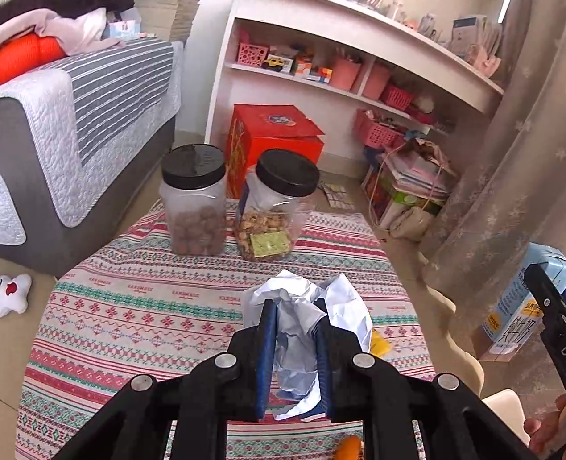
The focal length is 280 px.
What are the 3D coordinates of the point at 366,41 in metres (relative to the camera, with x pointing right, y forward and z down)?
(0.223, 0.606, -0.525)

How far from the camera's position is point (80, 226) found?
1.590ft

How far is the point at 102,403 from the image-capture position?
226mm

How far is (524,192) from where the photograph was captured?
55.6cm

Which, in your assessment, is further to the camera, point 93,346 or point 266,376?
point 93,346

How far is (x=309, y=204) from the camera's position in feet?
1.308

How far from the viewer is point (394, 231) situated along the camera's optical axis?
107.9 cm

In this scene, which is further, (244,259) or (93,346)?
(244,259)

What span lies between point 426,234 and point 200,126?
1068 mm

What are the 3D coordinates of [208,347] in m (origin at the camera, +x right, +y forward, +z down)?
(-0.099, 0.328, 0.153)

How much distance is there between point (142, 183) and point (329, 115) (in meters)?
0.846

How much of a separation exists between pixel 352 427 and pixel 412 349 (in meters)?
0.176

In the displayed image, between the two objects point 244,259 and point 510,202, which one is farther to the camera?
point 510,202

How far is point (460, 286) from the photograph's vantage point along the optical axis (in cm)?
79.8

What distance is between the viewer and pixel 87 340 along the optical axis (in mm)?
276

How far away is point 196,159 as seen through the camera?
0.360 meters

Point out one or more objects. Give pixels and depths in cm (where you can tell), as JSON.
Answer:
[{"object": "patterned cloth", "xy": [131, 312], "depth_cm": 33.0}, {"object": "white plush toy", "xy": [6, 294]}, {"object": "red box", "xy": [274, 142]}, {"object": "grey sofa", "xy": [55, 138]}, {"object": "crumpled white paper ball", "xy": [345, 303], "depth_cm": 13.6}]

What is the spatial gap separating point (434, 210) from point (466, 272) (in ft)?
0.980
